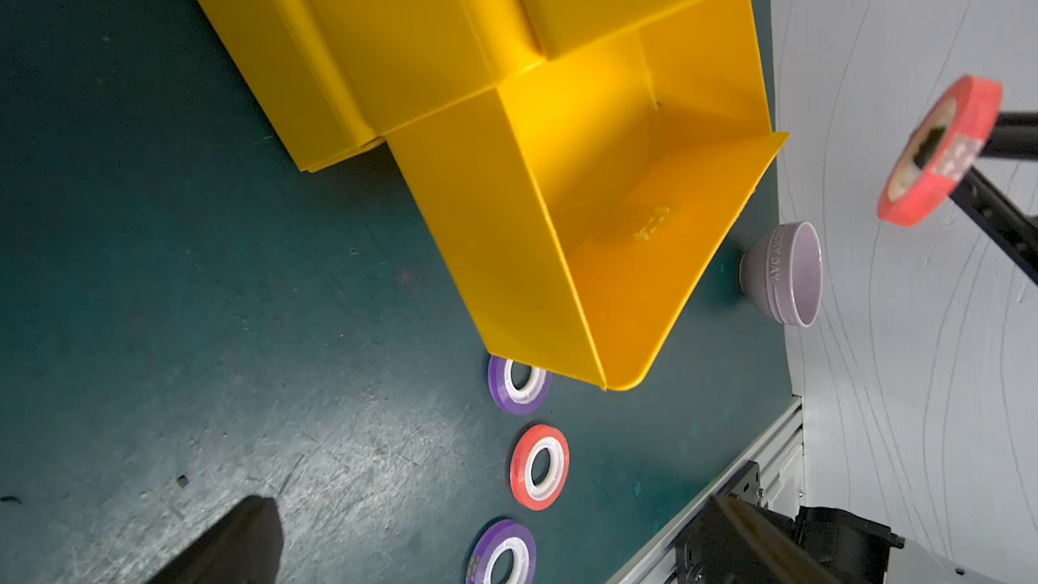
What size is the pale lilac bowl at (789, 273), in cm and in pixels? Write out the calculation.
Real span ≈ 10.4 cm
Opposite edges: (781, 224), (781, 322)
Apparent span = 322 − 224 = 98 px
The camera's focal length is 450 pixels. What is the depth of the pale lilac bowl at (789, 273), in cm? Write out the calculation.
Distance from the camera = focal length × real span ÷ apparent span = 450 × 10.4 ÷ 98 = 47.8 cm
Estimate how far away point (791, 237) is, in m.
0.498
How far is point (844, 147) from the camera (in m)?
0.617
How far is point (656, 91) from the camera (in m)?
0.277
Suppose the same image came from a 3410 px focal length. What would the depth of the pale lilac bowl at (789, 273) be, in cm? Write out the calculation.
Distance from the camera = focal length × real span ÷ apparent span = 3410 × 10.4 ÷ 98 = 361.9 cm
